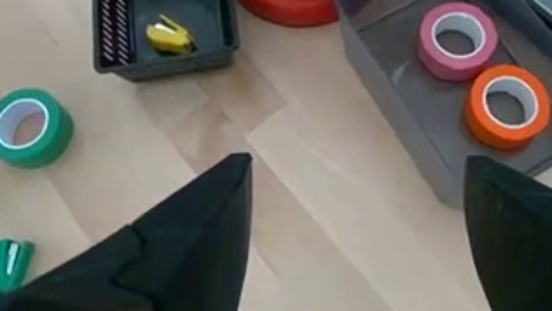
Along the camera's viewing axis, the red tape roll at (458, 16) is 47.1 cm out.
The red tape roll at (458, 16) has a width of 6.3 cm.
